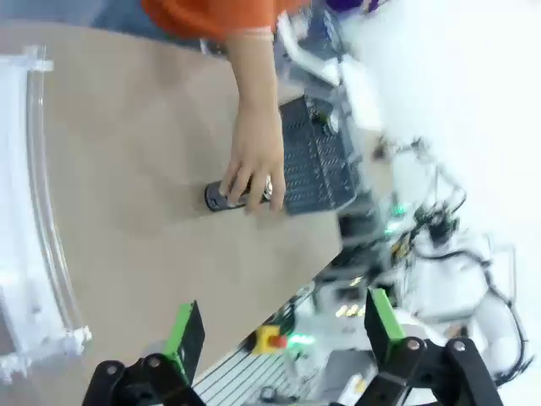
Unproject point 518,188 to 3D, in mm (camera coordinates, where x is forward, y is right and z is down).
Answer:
(3309, 3379, -429)

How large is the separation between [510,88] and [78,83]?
15.758 feet

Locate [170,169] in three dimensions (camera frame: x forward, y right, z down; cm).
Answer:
(48.3, -17.6, -8.2)

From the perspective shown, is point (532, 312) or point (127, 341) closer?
point (127, 341)

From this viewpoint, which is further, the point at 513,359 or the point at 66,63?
the point at 513,359

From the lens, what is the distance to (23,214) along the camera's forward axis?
0.27 metres

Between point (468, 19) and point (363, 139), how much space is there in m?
3.26

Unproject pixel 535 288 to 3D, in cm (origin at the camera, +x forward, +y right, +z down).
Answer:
(324.2, 379.5, 101.0)

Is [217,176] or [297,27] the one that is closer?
[217,176]

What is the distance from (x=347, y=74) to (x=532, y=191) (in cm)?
318.6

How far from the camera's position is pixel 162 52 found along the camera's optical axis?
0.49m

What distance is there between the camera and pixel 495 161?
11.329 feet

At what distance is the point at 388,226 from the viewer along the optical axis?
2.49 m

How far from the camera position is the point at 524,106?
9.976 ft

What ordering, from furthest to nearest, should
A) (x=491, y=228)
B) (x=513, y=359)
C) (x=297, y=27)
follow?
1. (x=491, y=228)
2. (x=297, y=27)
3. (x=513, y=359)

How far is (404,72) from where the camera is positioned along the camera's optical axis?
3.93m

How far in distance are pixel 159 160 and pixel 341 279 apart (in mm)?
2681

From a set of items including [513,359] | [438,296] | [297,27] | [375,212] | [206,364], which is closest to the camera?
[206,364]

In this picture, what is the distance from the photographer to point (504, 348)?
0.58m

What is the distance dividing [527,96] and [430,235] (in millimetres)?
4103

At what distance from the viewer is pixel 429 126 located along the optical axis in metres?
3.92

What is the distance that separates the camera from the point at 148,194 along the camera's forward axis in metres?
0.44

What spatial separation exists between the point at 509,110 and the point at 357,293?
3333 mm
